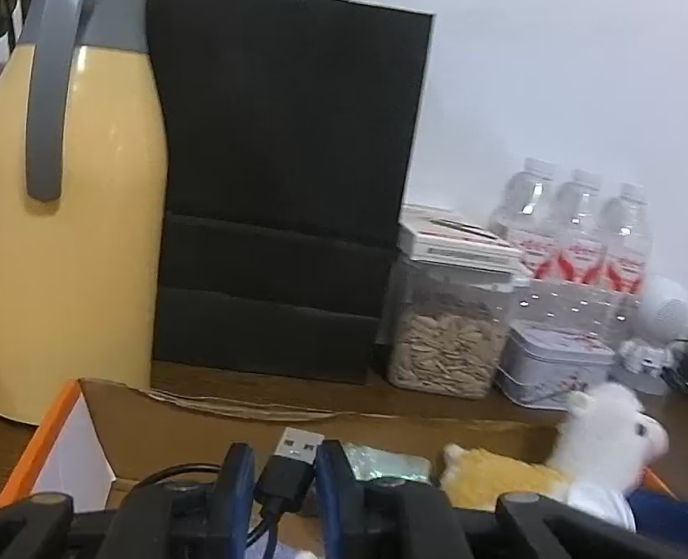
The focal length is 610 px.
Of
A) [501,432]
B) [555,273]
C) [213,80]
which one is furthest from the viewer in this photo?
[555,273]

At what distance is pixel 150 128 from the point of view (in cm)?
37.6

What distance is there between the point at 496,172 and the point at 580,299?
0.540ft

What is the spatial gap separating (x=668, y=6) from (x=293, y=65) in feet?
1.577

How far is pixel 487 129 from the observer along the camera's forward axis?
0.624 meters

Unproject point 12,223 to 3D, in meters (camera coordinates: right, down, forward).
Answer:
(-0.198, -0.036, 0.329)

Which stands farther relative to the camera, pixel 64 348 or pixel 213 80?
pixel 213 80

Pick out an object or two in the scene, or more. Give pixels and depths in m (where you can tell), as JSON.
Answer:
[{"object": "open cardboard box", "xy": [61, 430], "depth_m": 0.265}, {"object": "seed jar", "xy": [450, 324], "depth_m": 0.533}, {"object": "yellow thermos jug", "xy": [69, 218], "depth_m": 0.338}, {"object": "black paper bag", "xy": [282, 169], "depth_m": 0.497}, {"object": "black USB cable", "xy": [285, 471]}]

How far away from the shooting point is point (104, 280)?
36.6 cm

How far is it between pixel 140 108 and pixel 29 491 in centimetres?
24.8

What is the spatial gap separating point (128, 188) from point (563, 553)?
345mm

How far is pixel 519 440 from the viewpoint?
1.168 feet

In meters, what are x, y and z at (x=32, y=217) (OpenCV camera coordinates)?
(-0.184, -0.039, 0.329)

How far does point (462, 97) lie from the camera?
2.005ft

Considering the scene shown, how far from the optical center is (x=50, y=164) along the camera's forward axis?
1.000 feet

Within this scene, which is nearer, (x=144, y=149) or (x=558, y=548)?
(x=558, y=548)

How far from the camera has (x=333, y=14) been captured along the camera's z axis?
468 mm

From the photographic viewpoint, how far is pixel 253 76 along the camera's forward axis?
0.478 m
